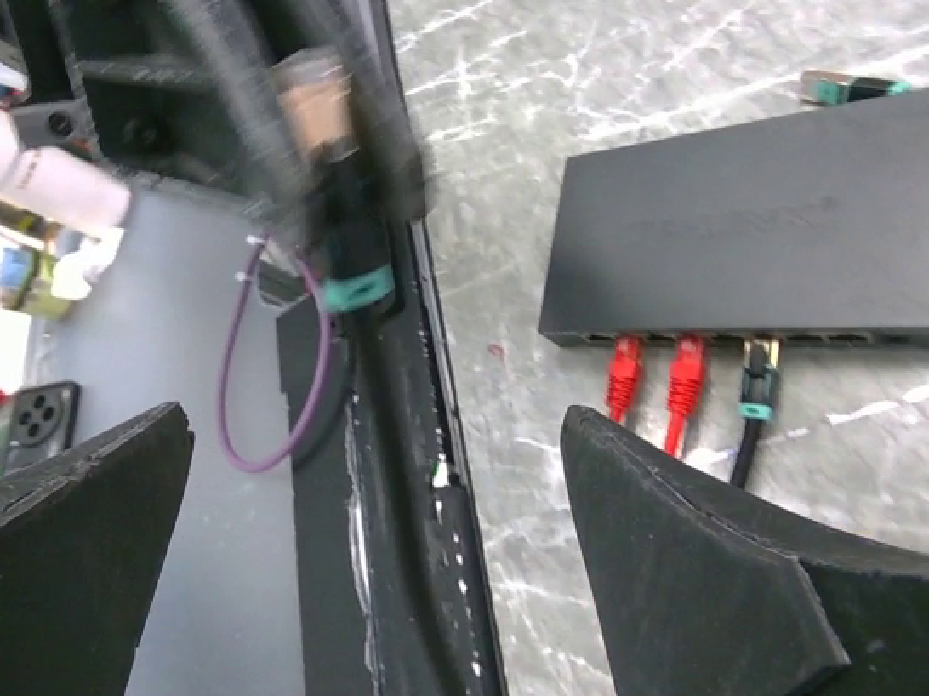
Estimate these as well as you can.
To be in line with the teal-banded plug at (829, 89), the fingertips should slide twenty centimetres to the right.
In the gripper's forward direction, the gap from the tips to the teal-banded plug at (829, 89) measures twenty centimetres.
